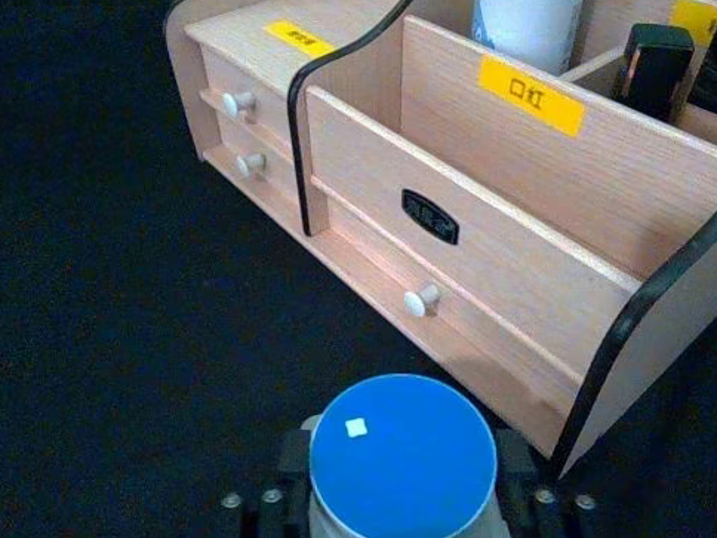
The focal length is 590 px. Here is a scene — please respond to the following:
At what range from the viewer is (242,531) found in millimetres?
131

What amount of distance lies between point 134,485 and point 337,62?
0.621ft

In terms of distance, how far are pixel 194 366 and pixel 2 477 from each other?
0.266 ft

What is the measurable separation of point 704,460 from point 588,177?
116 mm

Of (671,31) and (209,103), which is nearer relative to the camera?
(671,31)

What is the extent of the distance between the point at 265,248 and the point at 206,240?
0.03m

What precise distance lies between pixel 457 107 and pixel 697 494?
0.597 feet

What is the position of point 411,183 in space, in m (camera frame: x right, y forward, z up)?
(0.020, 0.220, 0.032)

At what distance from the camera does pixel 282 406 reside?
0.24 meters

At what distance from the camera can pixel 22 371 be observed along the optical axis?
0.26 m

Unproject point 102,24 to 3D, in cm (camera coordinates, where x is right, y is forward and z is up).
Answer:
(-22.8, 52.4, 21.9)

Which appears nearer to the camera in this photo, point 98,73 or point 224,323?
point 224,323

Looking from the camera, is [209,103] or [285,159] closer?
[285,159]

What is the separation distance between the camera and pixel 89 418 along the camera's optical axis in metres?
0.24

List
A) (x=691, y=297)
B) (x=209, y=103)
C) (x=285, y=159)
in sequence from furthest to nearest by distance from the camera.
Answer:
(x=209, y=103)
(x=285, y=159)
(x=691, y=297)

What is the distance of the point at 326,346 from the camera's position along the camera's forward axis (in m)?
0.27

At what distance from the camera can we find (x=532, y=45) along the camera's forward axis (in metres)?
0.24

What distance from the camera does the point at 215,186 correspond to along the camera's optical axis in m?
0.35

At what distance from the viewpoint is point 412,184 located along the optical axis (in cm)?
21.9

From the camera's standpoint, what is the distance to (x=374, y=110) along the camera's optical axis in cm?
28.3

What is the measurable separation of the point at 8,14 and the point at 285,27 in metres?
0.38

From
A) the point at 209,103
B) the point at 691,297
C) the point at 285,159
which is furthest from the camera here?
the point at 209,103

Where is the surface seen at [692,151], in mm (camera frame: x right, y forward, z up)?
(108, 185, 38)
